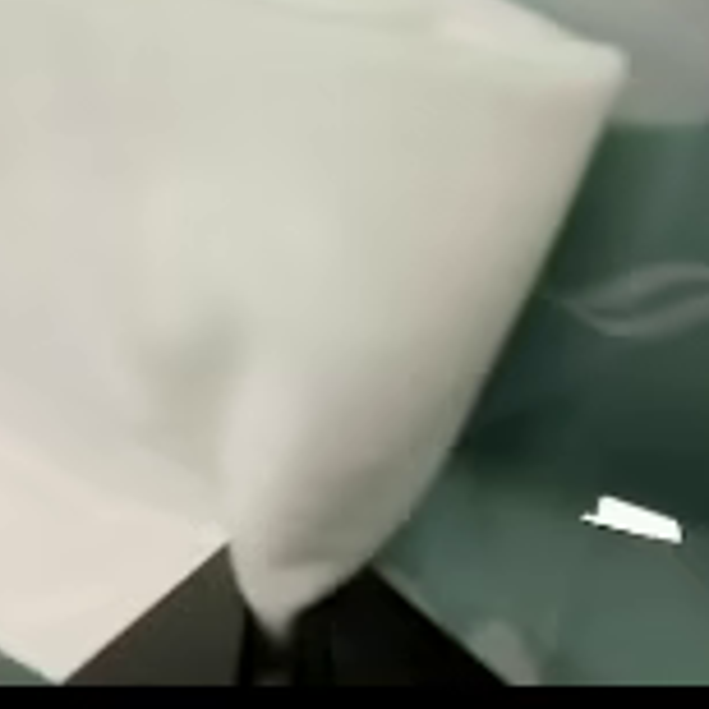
How far is the surface at (679, 200) from where the picture was taken? (Unit: centimetres)

12.4 cm

Which of these two is further from the camera: the surface at (494, 651), the surface at (651, 338)?

the surface at (494, 651)

What's the camera's distance to the surface at (656, 306)? (Unit: centimetres)

13.3 cm

Of the two, the surface at (656, 568) and the surface at (623, 25), which one is farther back?

the surface at (656, 568)

If I'm looking through this camera, how far away is the surface at (674, 628)? (Unit: centimetres)

15.5 cm

Find the real distance, not the image one, between the surface at (656, 306) and the surface at (494, 651). (Unit: centimetres)

8.0 cm

